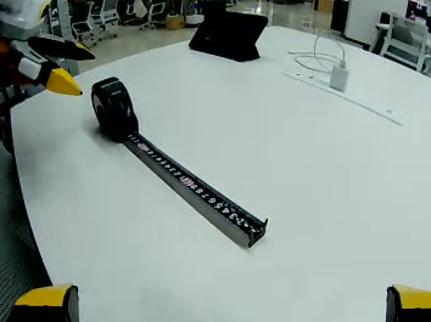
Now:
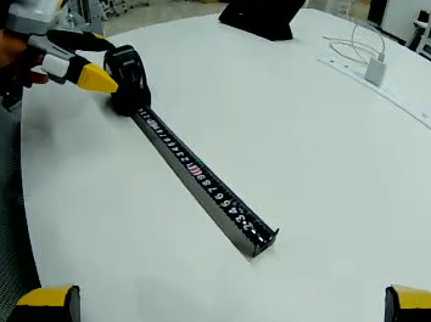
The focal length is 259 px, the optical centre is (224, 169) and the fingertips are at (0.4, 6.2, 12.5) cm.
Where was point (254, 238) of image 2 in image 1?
[248, 230]
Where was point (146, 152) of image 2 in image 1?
[140, 171]
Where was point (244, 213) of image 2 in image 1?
[235, 211]
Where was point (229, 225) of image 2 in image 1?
[224, 223]
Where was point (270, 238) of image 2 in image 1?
[262, 229]
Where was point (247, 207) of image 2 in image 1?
[238, 206]
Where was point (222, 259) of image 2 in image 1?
[221, 252]
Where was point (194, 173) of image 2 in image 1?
[187, 184]
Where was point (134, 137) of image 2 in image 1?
[127, 160]
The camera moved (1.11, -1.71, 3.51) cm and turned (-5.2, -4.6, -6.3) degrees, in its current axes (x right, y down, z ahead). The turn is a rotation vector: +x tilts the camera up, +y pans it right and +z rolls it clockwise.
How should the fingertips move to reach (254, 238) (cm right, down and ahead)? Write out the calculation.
Same point in image 1: (248, 230)
Lens distortion: small
With the camera's turn undone = (248, 230) rotated by (5.2, 4.6, 6.3) degrees = (263, 210)
Shift in y = 210 − 238 = -28 px
Pixels from centre = 210 − 169 = 41 px
Depth = (focal length × move down − pixels from centre × move ahead) / shift = (259 × (-1.71) − 41 × 3.51) / (-28) = (-442.89 − 143.91) / (-28) = -586.8 / (-28) = 21.0 cm
Right of the camera ≈ 2.5 cm
Down from the camera ≈ 5.8 cm
Offset = (right, down, depth) − fingertips = (2.5, 5.8, 21.0) − (0.4, 6.2, 12.5) = (2.1, -0.4, 8.5) cm
Would closing now pinch that exact spot? no
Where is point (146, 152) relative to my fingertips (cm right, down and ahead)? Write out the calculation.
Same point in image 1: (140, 171)
Lens distortion: too large to triangulate
Estimated depth ≈ 28.7 cm
Right of the camera ≈ -8.9 cm
Down from the camera ≈ -2.0 cm
Offset = (right, down, depth) − fingertips = (-8.9, -2.0, 28.7) − (0.4, 6.2, 12.5) = (-9.3, -8.2, 16.2) cm
Would closing now pinch that exact spot? no
